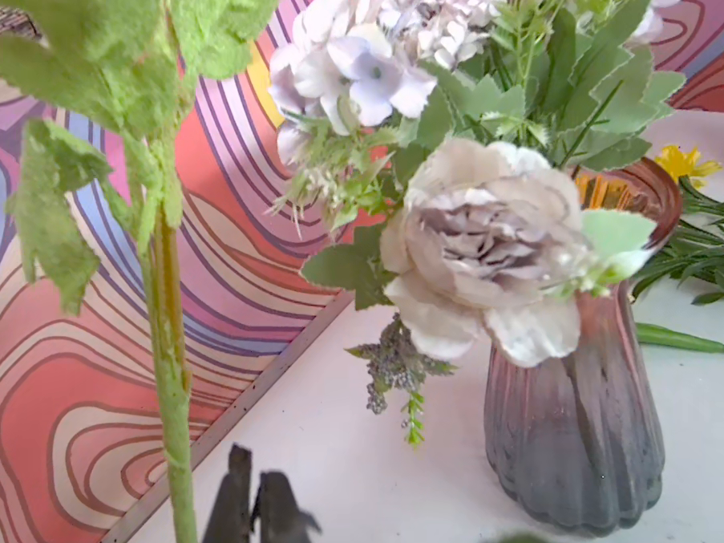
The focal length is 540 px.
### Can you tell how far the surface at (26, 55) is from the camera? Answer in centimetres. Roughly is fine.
10 centimetres

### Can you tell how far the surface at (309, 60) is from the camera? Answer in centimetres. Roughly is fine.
21 centimetres

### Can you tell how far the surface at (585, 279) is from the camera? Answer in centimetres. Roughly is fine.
17 centimetres

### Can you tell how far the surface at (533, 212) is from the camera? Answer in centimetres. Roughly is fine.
17 centimetres

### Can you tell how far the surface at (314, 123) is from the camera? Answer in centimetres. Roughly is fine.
21 centimetres

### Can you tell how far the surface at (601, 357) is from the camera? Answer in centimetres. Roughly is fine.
32 centimetres

